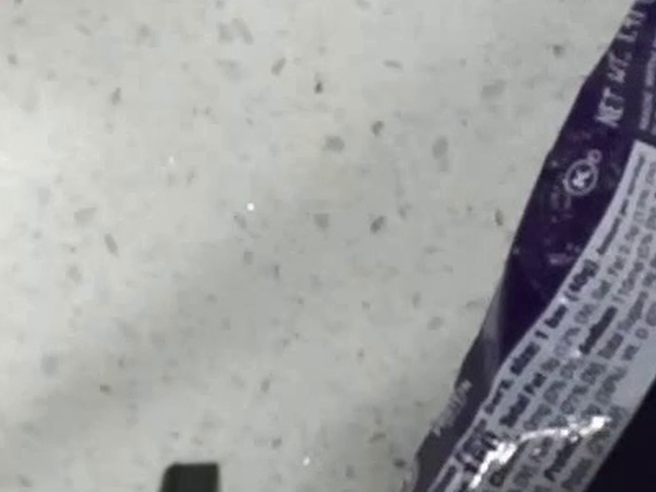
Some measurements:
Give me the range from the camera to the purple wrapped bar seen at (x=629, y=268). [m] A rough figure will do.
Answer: It's 0.18 m away.
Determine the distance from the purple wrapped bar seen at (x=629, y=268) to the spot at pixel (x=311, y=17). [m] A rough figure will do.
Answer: 0.07 m
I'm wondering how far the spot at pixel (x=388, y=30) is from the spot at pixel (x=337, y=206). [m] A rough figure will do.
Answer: Roughly 0.03 m.
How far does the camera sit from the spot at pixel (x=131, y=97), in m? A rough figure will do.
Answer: The spot at pixel (x=131, y=97) sits about 0.21 m away.
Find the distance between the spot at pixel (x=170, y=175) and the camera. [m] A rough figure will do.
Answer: 0.21 m or so.
